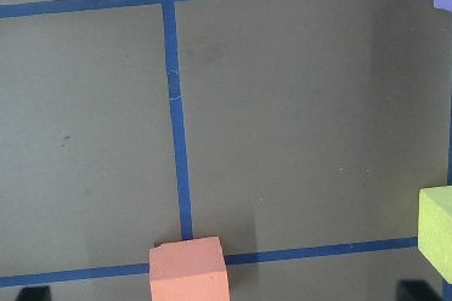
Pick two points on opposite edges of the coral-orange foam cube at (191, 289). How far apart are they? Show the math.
Physical size ≈ 5.8 cm
Endpoints: (152, 295), (227, 285)
Apparent size = √((227 − 152)² + (295 − 285)²) = 76 px
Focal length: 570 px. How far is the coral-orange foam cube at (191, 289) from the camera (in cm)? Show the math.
Depth = focal length × physical size ÷ apparent size = 570 × 5.8 ÷ 76 = 43.5 cm
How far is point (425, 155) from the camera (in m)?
0.486
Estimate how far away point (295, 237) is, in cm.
50.1
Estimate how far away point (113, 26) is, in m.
0.449
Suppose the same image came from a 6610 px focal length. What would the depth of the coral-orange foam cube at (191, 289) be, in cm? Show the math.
Depth = focal length × physical size ÷ apparent size = 6610 × 5.8 ÷ 76 = 504.4 cm
